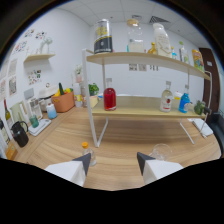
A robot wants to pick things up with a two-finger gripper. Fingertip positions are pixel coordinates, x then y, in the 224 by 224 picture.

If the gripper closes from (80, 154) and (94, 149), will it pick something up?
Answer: Yes

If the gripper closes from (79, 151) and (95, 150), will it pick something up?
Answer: Yes

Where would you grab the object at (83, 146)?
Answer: [[80, 152], [93, 149]]

